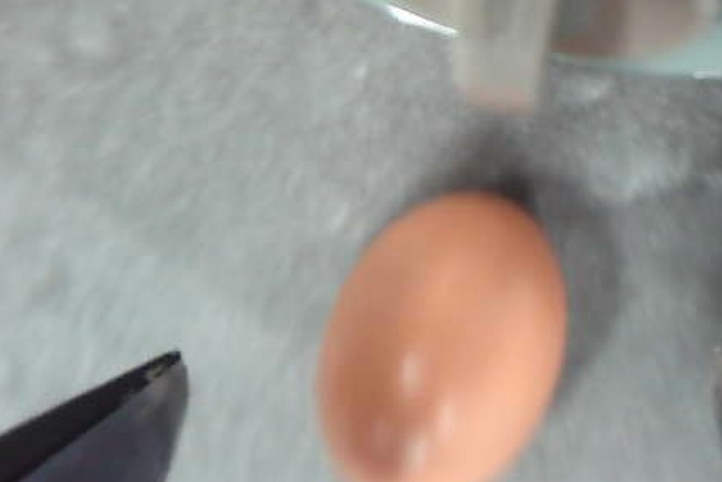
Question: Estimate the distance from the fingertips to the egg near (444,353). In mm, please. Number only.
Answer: 9

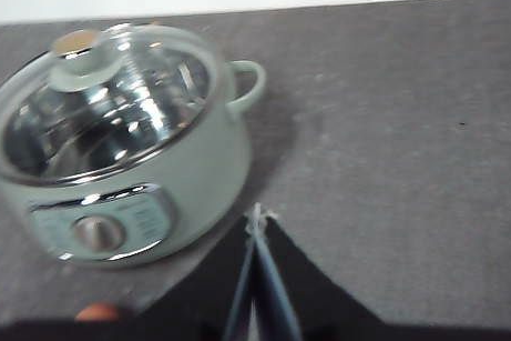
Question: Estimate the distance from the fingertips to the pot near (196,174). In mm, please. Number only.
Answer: 301

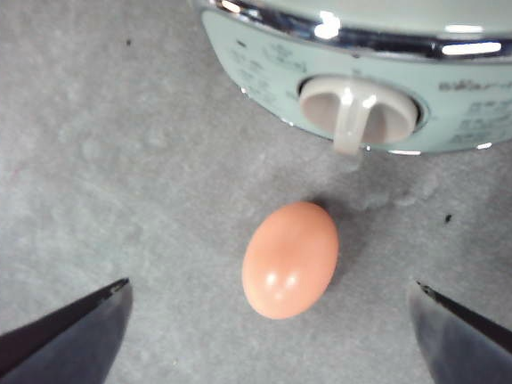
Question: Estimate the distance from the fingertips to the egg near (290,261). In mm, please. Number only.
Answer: 48

